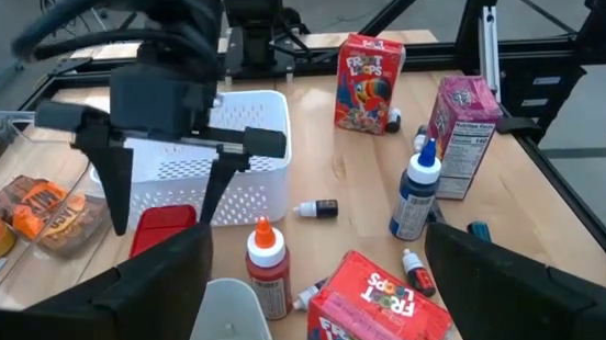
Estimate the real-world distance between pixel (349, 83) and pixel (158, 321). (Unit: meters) about 0.437 metres
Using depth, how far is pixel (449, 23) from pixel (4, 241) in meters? about 3.156 metres
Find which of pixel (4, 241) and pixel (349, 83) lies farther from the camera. pixel (349, 83)
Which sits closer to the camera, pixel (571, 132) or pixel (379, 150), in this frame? pixel (379, 150)
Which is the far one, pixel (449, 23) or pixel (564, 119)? pixel (449, 23)
